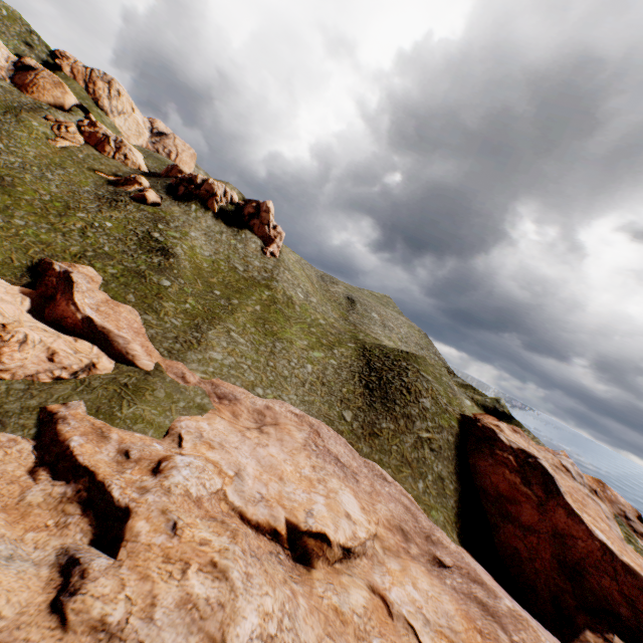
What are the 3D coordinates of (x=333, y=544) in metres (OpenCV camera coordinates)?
(0.68, 13.13, 18.97)

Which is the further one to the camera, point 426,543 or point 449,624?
point 426,543

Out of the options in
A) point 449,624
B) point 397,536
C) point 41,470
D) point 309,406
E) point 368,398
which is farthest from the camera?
point 368,398

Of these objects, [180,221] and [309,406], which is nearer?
[309,406]

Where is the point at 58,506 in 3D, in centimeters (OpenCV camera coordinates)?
(-1194, 843, 1462)

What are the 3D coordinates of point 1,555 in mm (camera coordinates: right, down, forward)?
(-11609, 8475, 11664)

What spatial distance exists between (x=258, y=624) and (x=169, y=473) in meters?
8.24

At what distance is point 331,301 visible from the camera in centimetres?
7112

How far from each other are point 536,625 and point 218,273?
49361 millimetres

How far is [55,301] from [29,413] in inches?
492

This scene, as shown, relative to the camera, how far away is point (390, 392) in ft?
129

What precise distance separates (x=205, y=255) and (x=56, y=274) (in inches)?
861

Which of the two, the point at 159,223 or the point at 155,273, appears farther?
the point at 159,223

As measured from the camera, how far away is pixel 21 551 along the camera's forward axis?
12.3 m

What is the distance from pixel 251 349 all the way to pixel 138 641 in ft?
90.6

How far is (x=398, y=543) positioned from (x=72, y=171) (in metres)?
68.3

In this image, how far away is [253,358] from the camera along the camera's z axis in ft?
116

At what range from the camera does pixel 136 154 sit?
223 ft

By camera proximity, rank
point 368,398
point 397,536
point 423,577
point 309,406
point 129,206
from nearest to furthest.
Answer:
point 423,577, point 397,536, point 309,406, point 368,398, point 129,206

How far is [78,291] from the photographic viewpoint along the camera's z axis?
28672 mm

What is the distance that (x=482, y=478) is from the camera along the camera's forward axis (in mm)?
34844

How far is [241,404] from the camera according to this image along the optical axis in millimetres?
28047

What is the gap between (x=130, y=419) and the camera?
2184cm
